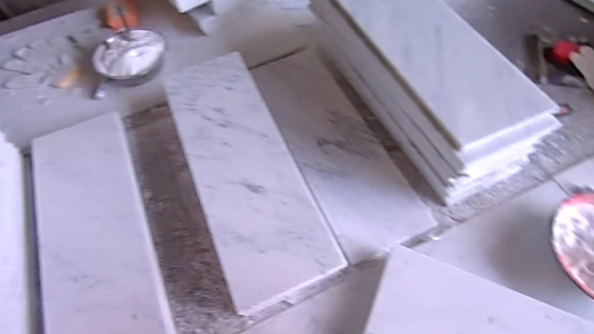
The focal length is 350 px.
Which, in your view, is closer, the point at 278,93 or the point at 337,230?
the point at 337,230

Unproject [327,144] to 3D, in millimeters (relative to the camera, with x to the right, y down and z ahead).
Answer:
(57, -42, 650)

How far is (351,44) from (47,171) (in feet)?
1.90

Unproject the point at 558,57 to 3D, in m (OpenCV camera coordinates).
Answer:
(0.550, -0.231, 0.738)

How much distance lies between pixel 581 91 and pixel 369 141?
0.45 meters

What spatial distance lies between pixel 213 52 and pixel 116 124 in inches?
11.08

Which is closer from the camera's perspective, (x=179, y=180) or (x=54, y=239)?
(x=54, y=239)

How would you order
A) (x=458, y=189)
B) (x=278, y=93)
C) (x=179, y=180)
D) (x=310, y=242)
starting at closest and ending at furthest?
(x=310, y=242), (x=458, y=189), (x=179, y=180), (x=278, y=93)

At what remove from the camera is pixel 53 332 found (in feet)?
1.55

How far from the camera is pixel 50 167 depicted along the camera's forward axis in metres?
0.61

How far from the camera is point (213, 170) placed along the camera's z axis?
0.55 meters

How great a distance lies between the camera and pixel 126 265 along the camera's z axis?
517mm

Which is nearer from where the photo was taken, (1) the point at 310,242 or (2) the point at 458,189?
(1) the point at 310,242

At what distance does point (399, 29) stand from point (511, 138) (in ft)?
0.80

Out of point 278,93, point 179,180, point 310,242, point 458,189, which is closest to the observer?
point 310,242

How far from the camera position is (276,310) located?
508 millimetres

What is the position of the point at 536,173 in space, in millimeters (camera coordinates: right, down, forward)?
(413, 11, 605)

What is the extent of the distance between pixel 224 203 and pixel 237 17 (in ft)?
1.70

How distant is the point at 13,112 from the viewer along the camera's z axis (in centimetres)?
74.1

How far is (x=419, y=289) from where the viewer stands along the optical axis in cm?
47.0

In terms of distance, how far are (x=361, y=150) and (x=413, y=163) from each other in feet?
0.31

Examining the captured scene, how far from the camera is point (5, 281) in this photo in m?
0.49

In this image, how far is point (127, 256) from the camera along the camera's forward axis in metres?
0.52
